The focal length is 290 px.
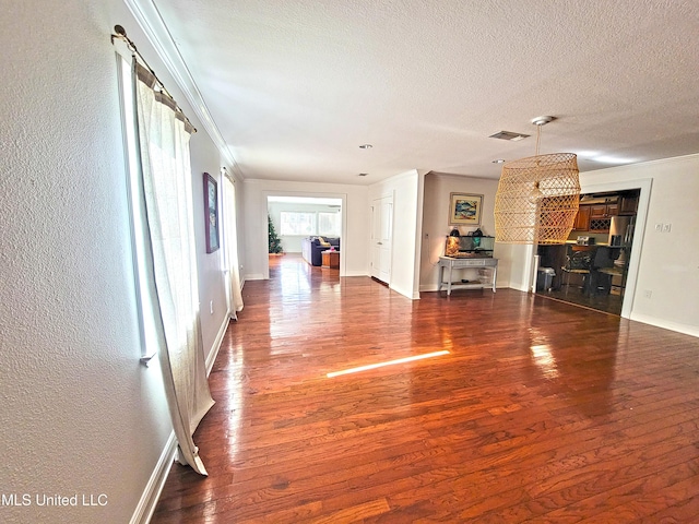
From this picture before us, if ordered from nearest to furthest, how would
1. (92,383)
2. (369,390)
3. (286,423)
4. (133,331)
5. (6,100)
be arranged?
(6,100) → (92,383) → (133,331) → (286,423) → (369,390)

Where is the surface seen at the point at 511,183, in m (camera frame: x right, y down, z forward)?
(1.32, -0.64, 2.36)

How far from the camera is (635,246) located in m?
4.32

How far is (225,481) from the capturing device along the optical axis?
4.99 feet

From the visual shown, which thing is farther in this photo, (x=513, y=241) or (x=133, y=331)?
(x=513, y=241)

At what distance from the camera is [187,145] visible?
75.3 inches

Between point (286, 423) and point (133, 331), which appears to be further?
point (286, 423)

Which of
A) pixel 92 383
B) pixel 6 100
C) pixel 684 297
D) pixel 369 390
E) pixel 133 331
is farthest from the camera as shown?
pixel 684 297

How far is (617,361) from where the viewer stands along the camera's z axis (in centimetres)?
294

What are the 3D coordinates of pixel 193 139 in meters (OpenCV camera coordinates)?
(-1.27, -1.00, 2.36)

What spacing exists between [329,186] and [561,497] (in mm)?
6392

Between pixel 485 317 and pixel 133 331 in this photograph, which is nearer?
pixel 133 331

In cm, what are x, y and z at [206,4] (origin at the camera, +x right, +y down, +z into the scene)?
(-65, -118, 132)

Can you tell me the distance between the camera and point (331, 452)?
68.1 inches

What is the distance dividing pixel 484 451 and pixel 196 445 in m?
1.75

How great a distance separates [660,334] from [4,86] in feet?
19.2

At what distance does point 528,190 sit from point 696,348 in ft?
10.2

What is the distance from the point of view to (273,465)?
163 centimetres

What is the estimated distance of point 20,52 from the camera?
0.74 metres

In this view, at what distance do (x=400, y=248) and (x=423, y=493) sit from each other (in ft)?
15.0

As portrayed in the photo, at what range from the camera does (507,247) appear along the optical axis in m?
6.34

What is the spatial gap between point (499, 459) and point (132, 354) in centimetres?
203

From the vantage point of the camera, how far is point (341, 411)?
2.11 meters
